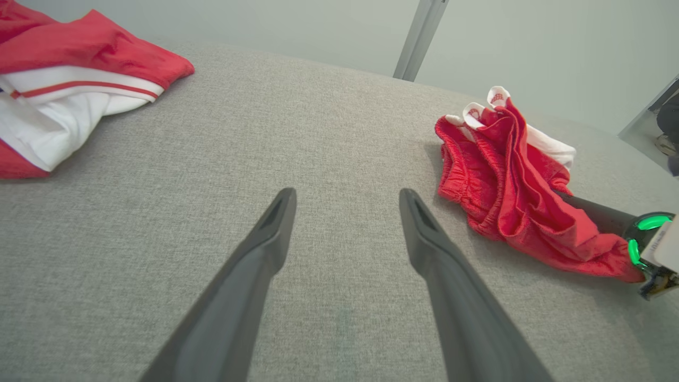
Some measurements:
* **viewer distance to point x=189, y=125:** 0.22 m
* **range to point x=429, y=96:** 0.40 m
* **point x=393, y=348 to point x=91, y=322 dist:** 0.16 m
